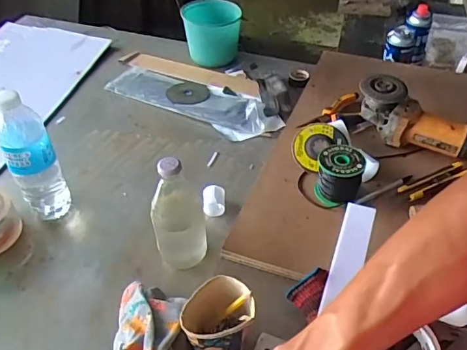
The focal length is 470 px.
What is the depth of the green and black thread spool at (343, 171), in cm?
71.3
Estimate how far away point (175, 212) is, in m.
0.584
